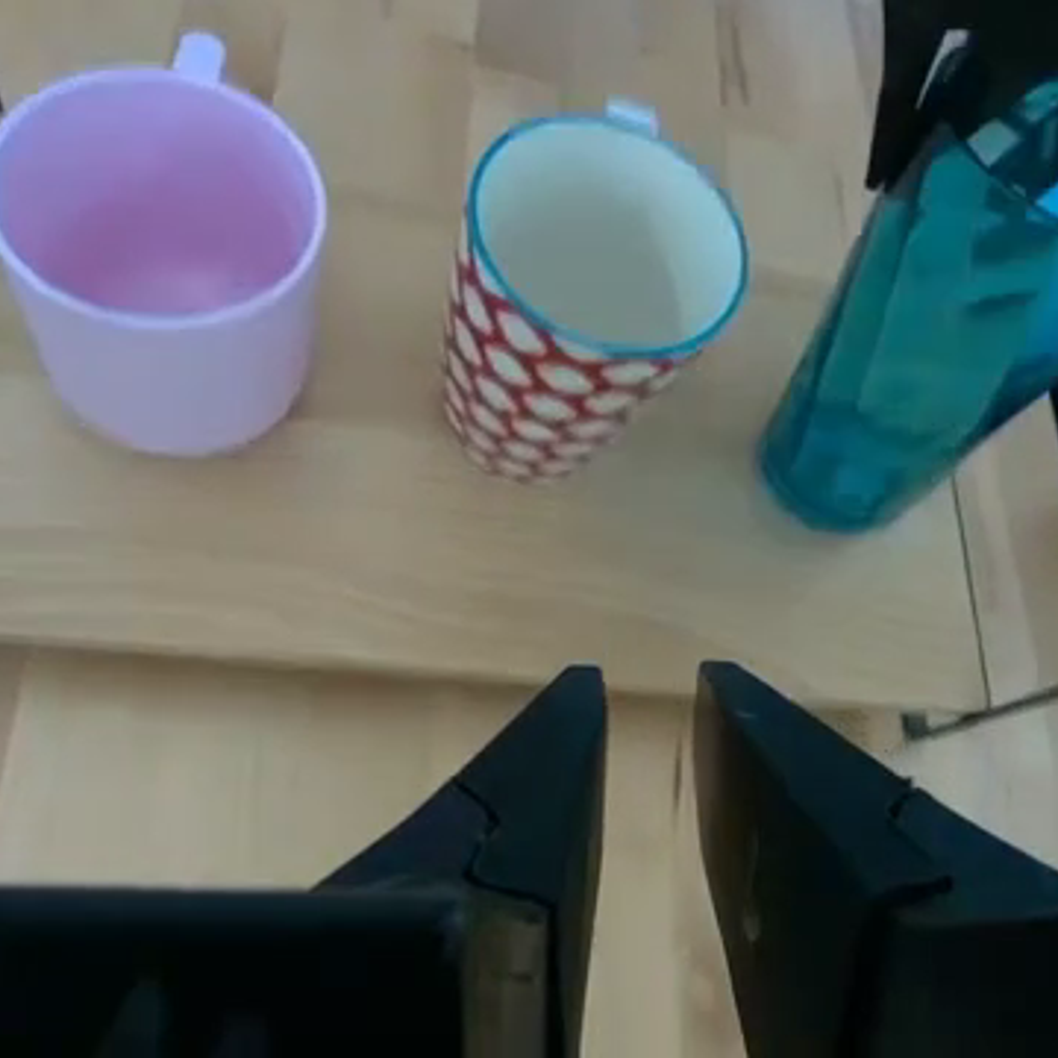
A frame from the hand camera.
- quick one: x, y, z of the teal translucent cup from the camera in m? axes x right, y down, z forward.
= 0.116, -0.069, 0.269
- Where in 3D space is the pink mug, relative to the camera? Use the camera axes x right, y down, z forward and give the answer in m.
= -0.137, -0.093, 0.320
